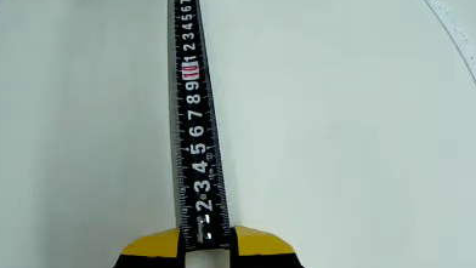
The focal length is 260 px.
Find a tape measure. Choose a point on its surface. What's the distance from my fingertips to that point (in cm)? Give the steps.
Where the fingertips would meet: pixel (217, 226), depth ~ 12.5 cm
Tape measure: pixel (203, 216), depth ~ 11.5 cm
Forward = object depth - fingertip depth = 11.5 - 12.5 = -1.0 cm
Right of the fingertips ~ -0.7 cm
Down from the fingertips ~ -1.1 cm
Distance = sqrt(forward**2 + right**2 + down**2) = sqrt((-1.0)**2 + (-0.7)**2 + (-1.1)**2) = 1.6 cm
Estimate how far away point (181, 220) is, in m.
0.12
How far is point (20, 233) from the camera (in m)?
0.12
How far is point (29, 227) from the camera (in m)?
0.12
